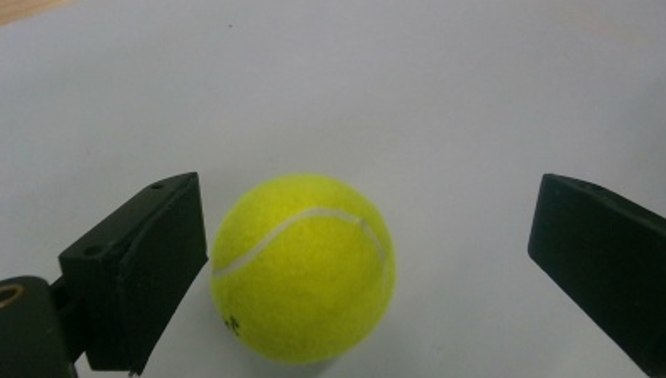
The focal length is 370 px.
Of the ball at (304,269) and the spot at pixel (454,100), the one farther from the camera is the spot at pixel (454,100).
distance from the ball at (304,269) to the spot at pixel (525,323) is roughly 14cm
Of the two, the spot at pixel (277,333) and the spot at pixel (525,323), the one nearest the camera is the spot at pixel (277,333).
